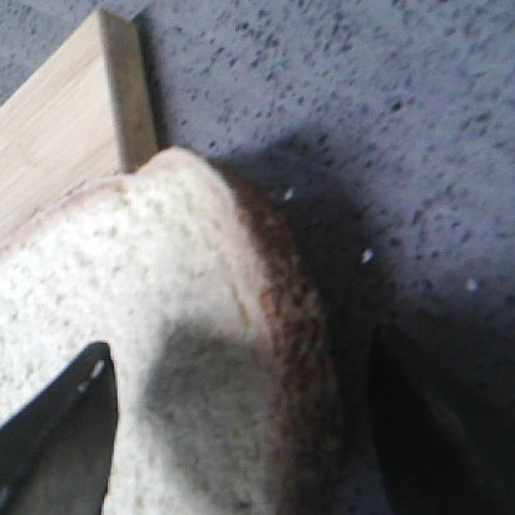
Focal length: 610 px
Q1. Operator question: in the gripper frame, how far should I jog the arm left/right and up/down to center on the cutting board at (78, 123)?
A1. left 5.6 cm, then up 2.7 cm

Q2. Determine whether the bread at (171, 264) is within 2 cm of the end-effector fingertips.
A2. no

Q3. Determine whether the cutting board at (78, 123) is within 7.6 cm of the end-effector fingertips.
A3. no

